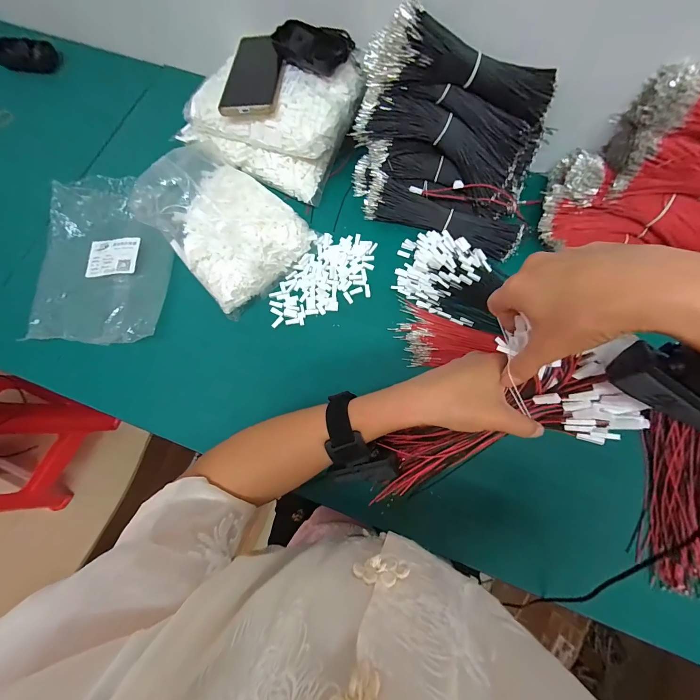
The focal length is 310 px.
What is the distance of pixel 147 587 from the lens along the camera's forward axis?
0.18m

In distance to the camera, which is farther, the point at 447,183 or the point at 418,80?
the point at 447,183

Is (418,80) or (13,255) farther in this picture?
(13,255)

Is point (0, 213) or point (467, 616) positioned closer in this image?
point (467, 616)

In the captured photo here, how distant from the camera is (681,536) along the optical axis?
0.37m

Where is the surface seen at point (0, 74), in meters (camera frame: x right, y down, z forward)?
(-0.701, -0.553, 0.627)

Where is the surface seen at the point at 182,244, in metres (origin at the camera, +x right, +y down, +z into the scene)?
(-0.236, -0.149, 0.441)

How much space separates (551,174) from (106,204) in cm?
70.0

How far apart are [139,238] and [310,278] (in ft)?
0.89

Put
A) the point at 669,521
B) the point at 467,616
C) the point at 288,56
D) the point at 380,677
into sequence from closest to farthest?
1. the point at 380,677
2. the point at 467,616
3. the point at 669,521
4. the point at 288,56

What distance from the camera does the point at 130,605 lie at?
0.17m

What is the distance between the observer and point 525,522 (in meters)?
0.41

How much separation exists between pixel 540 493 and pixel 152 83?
116.0cm

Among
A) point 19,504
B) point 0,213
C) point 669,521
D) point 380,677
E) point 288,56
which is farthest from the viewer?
point 19,504

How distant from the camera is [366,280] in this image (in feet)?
1.54

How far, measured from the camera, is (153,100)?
0.77 metres

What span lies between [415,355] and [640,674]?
1094mm

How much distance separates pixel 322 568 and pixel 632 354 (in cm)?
26.6

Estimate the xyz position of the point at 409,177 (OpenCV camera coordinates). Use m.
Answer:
(0.091, -0.262, 0.475)

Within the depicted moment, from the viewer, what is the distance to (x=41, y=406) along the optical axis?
909 millimetres

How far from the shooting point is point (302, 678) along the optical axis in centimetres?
16.9

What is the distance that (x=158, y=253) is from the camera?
46.3cm

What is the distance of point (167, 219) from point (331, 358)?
0.30m
